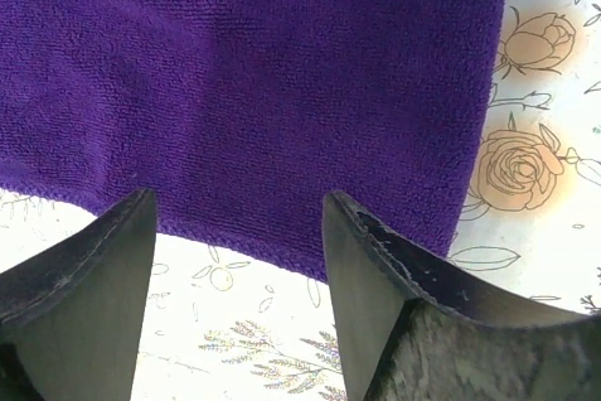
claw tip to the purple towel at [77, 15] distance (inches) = 4
